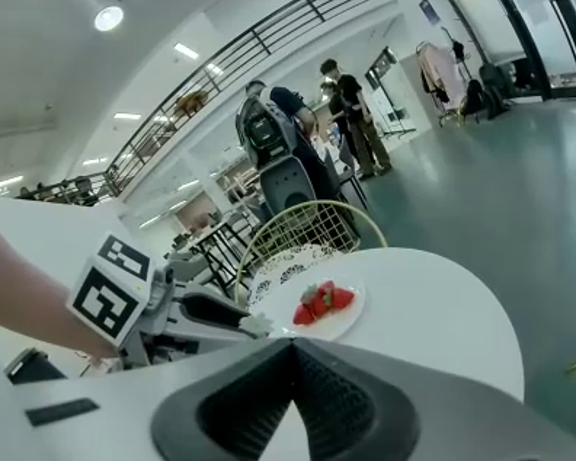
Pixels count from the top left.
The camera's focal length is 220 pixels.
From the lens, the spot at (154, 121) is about 445.2 centimetres away.
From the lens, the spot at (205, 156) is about 445.0 centimetres away.
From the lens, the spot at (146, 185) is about 469.5 centimetres away.
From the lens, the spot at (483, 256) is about 97.0 centimetres away.
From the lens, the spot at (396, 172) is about 291.2 centimetres away.
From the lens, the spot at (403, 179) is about 254.8 centimetres away.
